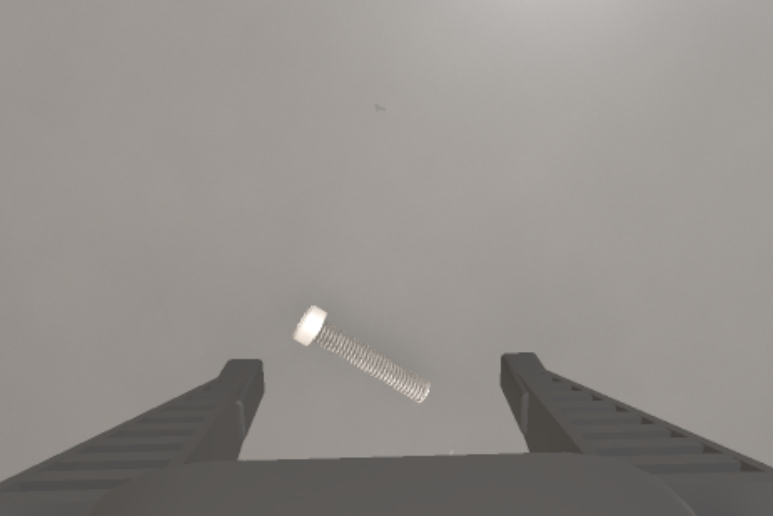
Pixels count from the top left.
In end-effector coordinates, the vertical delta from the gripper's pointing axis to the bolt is 0.3 cm up.
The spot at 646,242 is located 7.2 cm from the end effector's fingertips.
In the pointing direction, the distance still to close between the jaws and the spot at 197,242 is 1.0 cm.
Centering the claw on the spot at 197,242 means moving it 4.4 cm left and 2.9 cm up.
